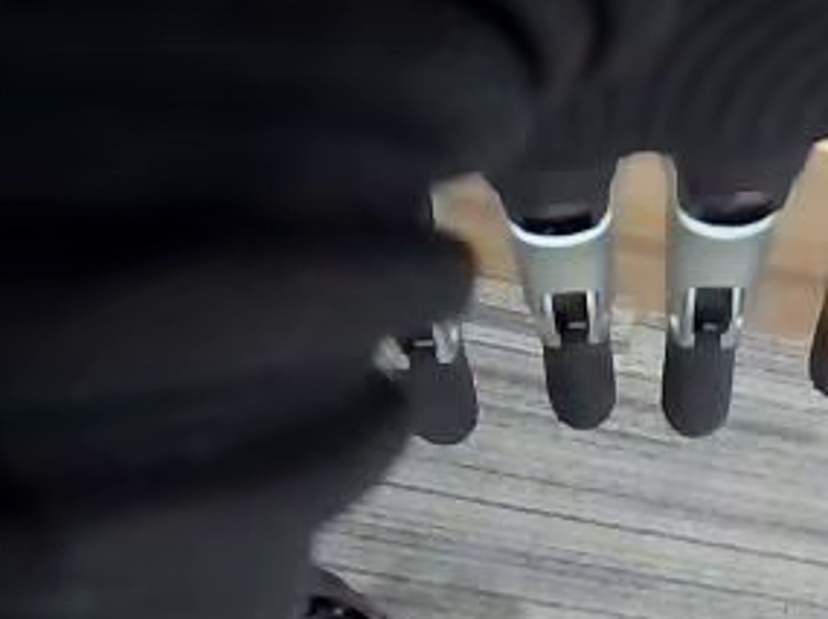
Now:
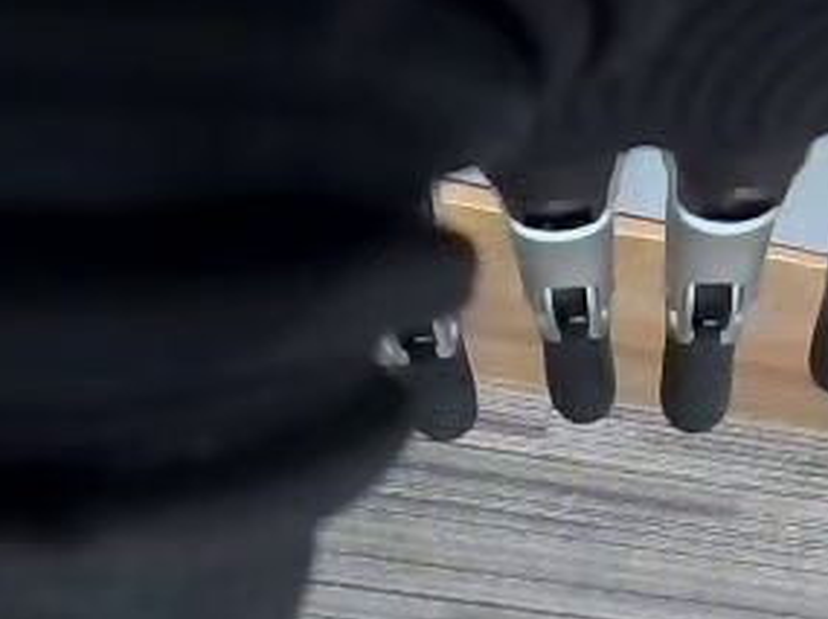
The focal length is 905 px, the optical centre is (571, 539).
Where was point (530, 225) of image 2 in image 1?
on the gripper
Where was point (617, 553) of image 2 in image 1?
[698, 473]
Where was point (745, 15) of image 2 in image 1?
on the gripper
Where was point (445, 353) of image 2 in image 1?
on the gripper
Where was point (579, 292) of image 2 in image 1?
on the gripper
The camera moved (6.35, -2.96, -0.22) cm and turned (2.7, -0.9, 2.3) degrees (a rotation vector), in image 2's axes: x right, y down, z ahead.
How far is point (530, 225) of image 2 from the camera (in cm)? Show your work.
In image 1: it moves with the camera, so can't triangulate
Depth by eye ≈ 13.5 cm
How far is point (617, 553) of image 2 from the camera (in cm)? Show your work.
In image 1: (698, 473)
Lens distortion: small
Corrected for the turn = (698, 473) rotated by (-2.7, 0.9, -2.3) degrees = (710, 510)
Disparity in x = 710 - 617 = 93 px
Pixels from centre = 710 - 571 = 139 px
Depth = (focal length · move right - pixels from centre · move ahead) / disparity = (905 · 6.35 - 139 · (-0.22)) / 93 = (5746.75 - (-30.58)) / 93 = 5777.33 / 93 = 62.1 cm
